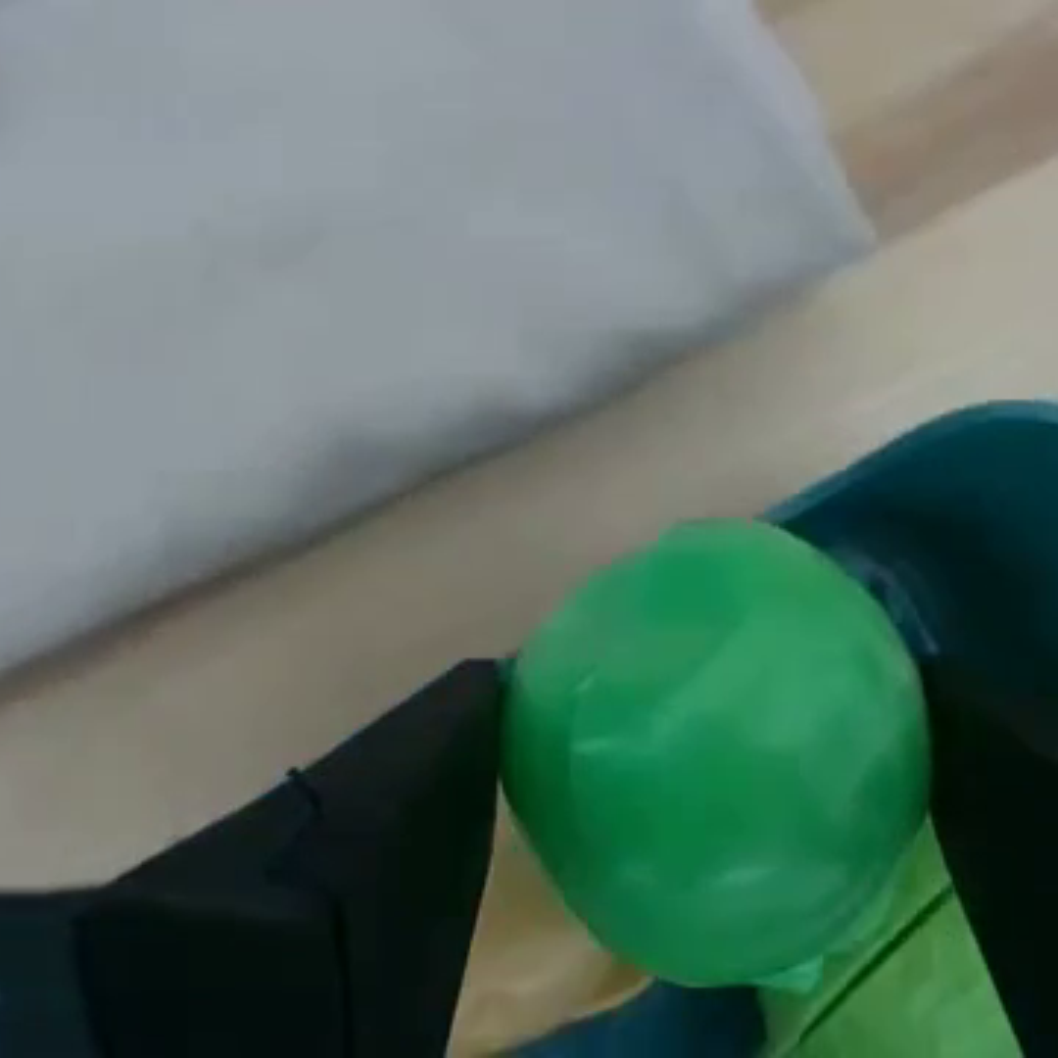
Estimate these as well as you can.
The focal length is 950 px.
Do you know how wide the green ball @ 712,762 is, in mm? Just about 39 mm.
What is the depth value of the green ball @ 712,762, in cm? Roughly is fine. The depth is 8 cm.
